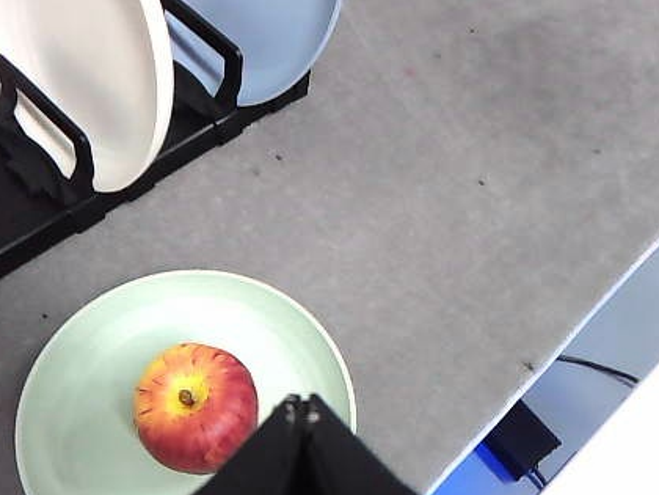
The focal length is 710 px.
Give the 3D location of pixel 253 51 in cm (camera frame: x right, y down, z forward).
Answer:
(-6.0, -15.3, 56.1)

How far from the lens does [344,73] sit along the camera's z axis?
63.5cm

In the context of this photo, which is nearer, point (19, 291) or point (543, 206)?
point (19, 291)

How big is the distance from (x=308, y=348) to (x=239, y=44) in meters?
0.255

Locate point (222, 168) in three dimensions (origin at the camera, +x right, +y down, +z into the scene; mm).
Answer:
(-85, -62, 560)

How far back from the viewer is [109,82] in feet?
1.571

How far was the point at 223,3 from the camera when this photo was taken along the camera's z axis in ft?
1.877

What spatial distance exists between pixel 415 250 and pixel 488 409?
13.0 cm

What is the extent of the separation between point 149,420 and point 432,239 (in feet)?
0.847

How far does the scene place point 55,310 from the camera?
1.567 ft

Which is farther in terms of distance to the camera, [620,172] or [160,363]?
[620,172]

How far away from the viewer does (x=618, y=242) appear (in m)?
0.565

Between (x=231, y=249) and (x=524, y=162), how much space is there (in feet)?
0.843

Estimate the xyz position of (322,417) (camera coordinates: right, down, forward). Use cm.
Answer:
(-0.1, 2.8, 11.8)

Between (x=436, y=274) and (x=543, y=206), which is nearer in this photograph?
(x=436, y=274)

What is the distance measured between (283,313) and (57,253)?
171mm

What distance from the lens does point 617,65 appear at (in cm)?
68.1

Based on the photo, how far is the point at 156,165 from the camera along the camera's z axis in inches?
20.99

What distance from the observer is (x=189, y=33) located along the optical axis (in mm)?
586

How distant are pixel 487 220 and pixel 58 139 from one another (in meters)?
0.326

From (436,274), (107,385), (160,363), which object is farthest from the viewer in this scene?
(436,274)

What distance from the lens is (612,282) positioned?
543 millimetres

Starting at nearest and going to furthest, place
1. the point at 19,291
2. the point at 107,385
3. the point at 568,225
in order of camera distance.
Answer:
the point at 107,385, the point at 19,291, the point at 568,225
